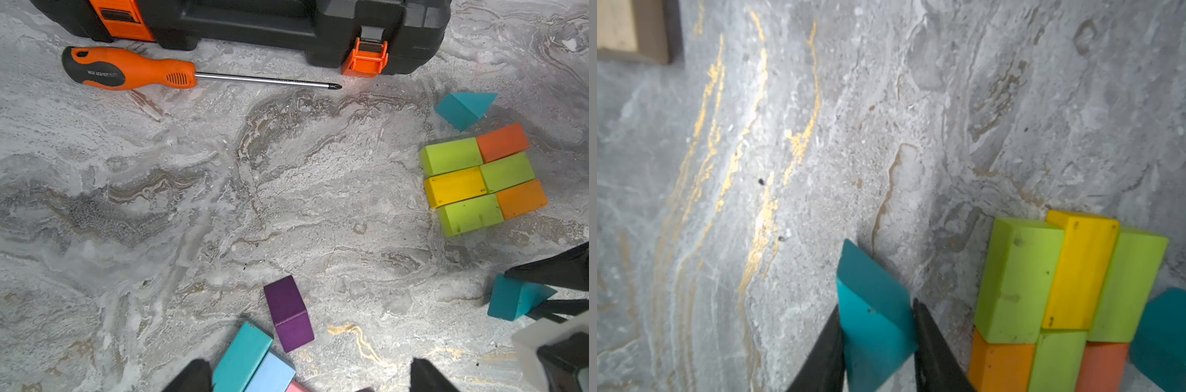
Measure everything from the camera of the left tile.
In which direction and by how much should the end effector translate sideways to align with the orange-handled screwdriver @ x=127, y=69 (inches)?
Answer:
left: 6.5 in
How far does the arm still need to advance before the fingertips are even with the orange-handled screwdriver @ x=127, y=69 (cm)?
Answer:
21.8 cm
